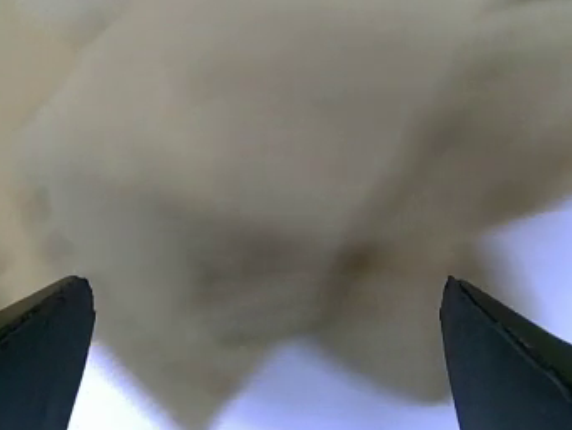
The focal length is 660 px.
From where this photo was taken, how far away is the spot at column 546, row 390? It's 3.6 inches away.
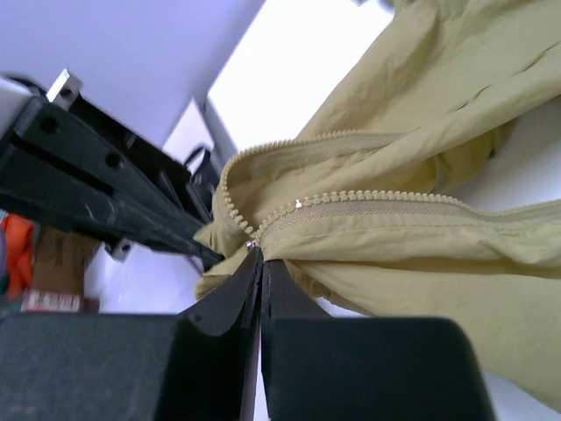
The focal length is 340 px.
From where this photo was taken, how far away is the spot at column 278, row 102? It's 20.4 inches away.
